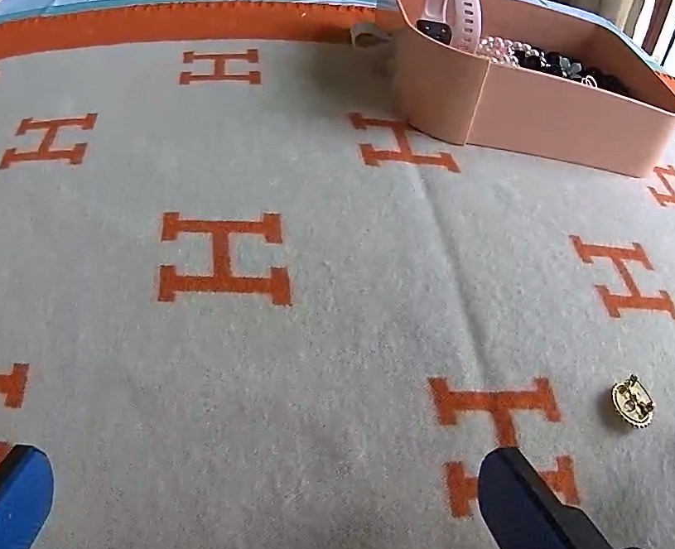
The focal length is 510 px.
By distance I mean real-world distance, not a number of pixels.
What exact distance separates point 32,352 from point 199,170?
4.09 inches

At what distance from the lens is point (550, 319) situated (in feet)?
0.59

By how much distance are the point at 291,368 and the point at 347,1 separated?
0.34 m

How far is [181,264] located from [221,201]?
0.117 feet

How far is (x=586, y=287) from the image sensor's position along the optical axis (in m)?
0.19

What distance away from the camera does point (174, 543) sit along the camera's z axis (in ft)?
0.38

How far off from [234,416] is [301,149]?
130 millimetres

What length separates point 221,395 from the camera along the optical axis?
14.5cm

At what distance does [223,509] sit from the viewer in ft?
0.40

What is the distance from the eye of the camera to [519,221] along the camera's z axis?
214mm

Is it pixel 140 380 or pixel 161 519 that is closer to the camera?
pixel 161 519

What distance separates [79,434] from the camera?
12.9 centimetres

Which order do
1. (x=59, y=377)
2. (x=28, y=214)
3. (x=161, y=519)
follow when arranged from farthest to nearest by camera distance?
(x=28, y=214), (x=59, y=377), (x=161, y=519)

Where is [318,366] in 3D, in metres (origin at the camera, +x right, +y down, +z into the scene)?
(-0.006, 0.028, 0.156)

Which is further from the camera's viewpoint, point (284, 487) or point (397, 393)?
point (397, 393)

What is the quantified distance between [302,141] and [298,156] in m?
0.01

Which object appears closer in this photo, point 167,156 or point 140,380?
point 140,380

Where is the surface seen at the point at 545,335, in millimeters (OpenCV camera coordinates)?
(77, 21, 176)

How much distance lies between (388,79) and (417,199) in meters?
0.11

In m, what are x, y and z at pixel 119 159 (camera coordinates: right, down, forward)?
(-0.096, -0.053, 0.210)

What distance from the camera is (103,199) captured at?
19.2 centimetres

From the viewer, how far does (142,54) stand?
0.916 ft

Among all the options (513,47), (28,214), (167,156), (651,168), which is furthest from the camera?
(513,47)
